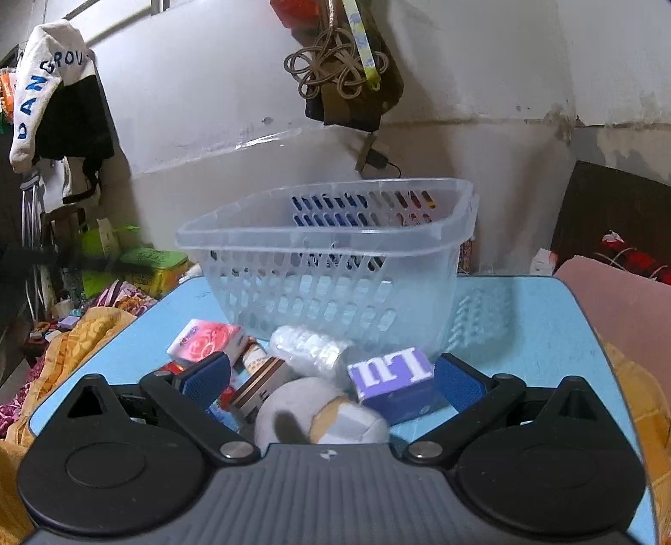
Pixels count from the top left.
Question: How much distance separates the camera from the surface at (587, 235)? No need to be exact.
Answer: 83 centimetres

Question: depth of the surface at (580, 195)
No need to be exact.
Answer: 88 centimetres

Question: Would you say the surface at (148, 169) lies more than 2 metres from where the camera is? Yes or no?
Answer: No

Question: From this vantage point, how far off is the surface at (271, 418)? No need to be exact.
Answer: 17 centimetres

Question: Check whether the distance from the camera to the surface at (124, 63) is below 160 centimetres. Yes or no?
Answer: Yes

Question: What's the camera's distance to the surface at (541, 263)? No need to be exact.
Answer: 99 centimetres

